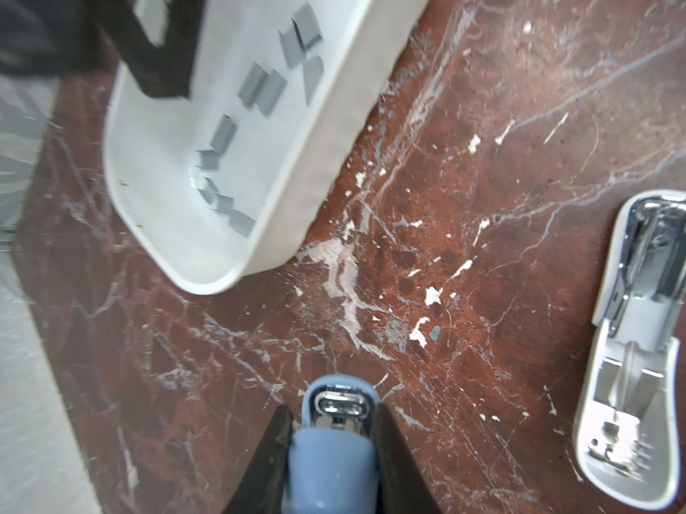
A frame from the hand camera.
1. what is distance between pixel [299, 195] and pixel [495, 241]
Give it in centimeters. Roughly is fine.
approx. 11 cm
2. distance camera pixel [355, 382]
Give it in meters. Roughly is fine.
approx. 0.10 m
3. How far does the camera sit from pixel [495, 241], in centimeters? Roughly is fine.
approx. 15 cm
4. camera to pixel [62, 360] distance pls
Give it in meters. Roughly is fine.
approx. 0.40 m
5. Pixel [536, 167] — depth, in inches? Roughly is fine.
approx. 6 in
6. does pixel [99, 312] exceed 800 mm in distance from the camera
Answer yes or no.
no
